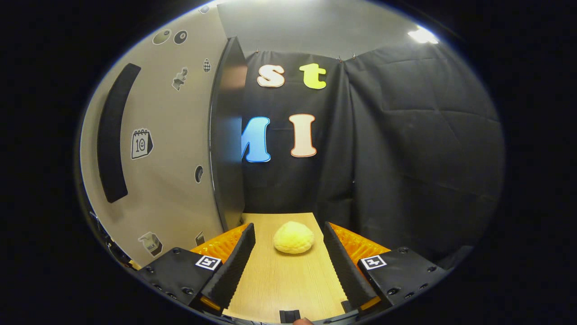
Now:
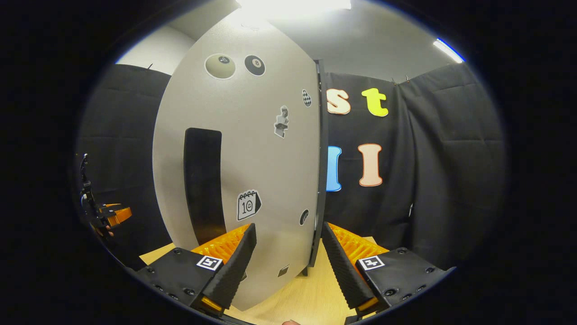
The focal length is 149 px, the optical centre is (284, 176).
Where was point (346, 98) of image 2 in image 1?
[281, 73]
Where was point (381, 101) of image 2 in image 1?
[320, 75]
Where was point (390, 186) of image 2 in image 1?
[328, 158]
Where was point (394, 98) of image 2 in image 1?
[336, 73]
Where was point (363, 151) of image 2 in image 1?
[294, 122]
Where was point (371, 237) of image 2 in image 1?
[311, 213]
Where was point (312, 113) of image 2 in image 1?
[208, 77]
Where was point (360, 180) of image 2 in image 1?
[291, 150]
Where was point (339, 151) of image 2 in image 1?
[267, 122]
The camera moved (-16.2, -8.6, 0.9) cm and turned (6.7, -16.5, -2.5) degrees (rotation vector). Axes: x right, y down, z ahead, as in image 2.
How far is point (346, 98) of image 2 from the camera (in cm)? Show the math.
In image 1: (281, 73)
Lens distortion: too large to triangulate
Depth ≈ 77.3 cm
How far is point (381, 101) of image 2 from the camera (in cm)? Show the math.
In image 1: (320, 75)
Lens distortion: too large to triangulate
Depth ≈ 71.2 cm
